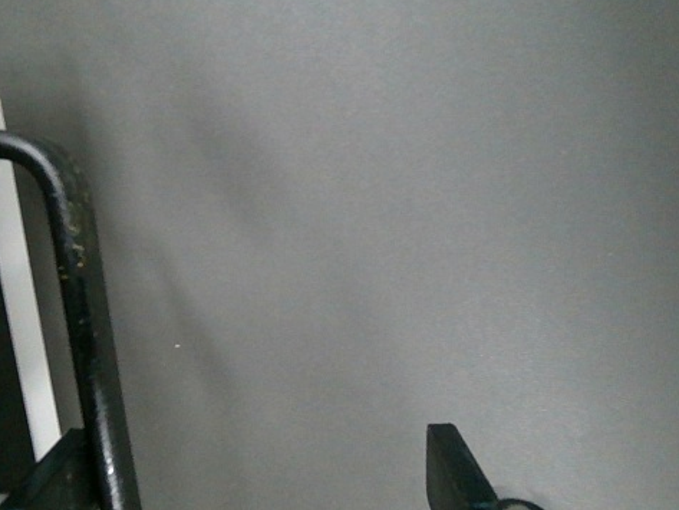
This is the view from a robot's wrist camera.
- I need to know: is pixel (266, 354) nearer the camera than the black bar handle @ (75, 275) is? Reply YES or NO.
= NO
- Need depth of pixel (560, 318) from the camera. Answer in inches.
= 11.6
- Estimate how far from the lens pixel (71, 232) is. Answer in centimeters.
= 12.5
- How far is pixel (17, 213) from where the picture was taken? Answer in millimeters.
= 163
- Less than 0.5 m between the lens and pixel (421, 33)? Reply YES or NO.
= YES
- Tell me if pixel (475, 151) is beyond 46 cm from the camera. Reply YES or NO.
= NO
